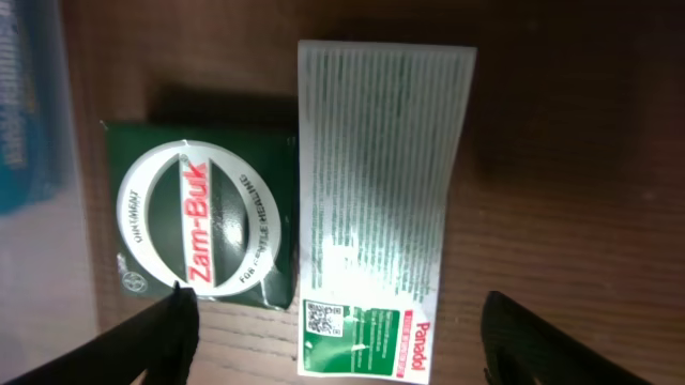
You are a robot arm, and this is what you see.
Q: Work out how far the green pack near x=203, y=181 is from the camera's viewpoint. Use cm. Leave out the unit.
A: 11.1
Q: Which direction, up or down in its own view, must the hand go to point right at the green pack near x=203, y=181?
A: up
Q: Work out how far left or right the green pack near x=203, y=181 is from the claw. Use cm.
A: 4.3 left
